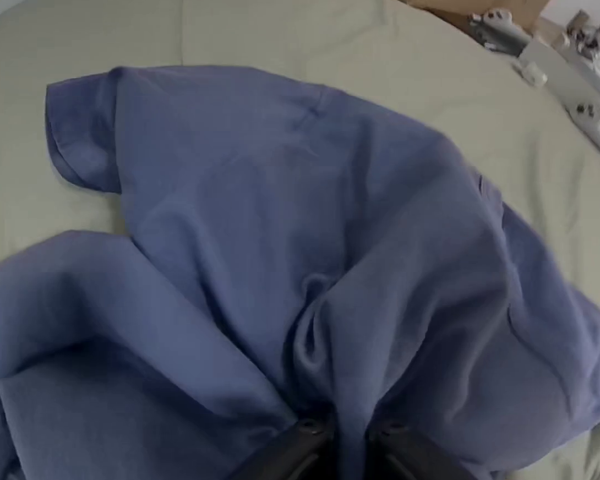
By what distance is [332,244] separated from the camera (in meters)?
0.134

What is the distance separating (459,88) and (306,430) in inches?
13.42

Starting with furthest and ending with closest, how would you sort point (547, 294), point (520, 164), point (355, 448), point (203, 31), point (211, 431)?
point (203, 31)
point (520, 164)
point (547, 294)
point (211, 431)
point (355, 448)

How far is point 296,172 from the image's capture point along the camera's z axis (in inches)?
6.01

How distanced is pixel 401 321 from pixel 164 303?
3.23 inches

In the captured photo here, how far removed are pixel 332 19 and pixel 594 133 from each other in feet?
1.413

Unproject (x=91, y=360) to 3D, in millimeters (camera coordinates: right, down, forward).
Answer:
(-92, 48, 111)

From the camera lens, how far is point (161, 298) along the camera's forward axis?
9.6 centimetres

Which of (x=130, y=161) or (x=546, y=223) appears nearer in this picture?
(x=130, y=161)

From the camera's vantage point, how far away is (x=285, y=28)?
0.929 feet

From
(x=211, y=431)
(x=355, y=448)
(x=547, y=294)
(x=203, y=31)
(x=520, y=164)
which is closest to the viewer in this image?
(x=355, y=448)

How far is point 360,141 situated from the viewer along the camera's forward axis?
16.7 centimetres

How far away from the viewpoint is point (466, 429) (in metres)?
0.093

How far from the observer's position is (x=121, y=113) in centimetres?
13.3

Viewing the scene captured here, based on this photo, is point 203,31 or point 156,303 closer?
point 156,303

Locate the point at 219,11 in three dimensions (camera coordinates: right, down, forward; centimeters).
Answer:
(-10.2, -26.2, 29.7)

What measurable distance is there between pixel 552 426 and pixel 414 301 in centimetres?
9.2

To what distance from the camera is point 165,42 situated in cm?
24.8

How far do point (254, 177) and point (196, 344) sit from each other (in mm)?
79

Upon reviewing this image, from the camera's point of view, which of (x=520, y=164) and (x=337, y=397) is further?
(x=520, y=164)

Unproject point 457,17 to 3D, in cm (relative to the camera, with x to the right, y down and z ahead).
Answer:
(29.0, -46.4, 47.8)

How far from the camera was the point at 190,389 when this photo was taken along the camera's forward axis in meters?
0.093

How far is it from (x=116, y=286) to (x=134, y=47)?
0.874 feet
